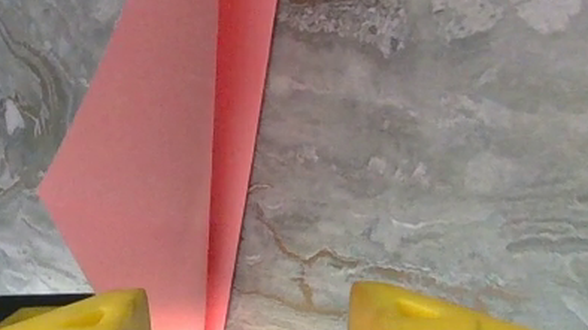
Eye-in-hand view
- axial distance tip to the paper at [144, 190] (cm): 9
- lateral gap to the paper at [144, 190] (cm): left 3
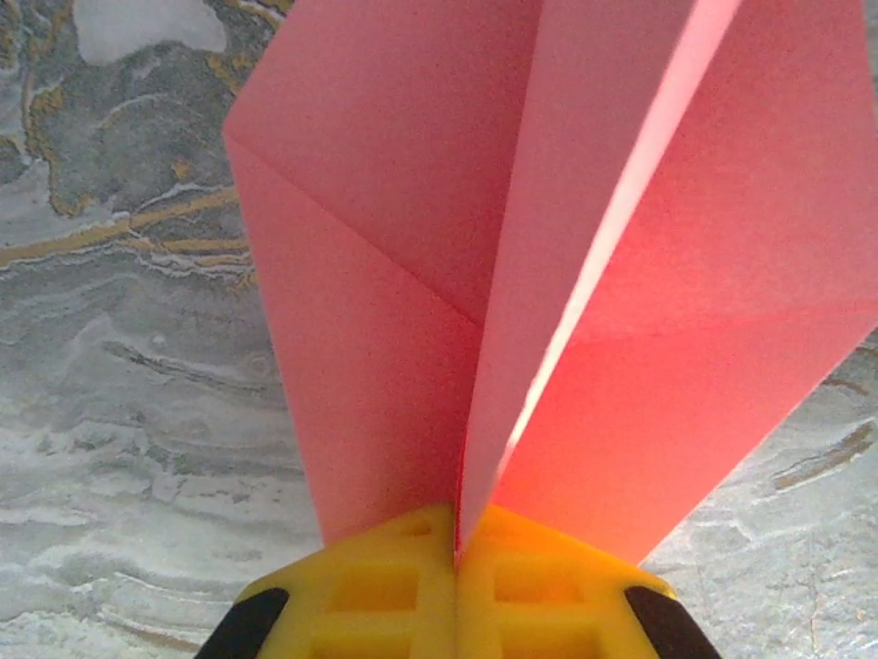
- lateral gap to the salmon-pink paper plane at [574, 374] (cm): right 2
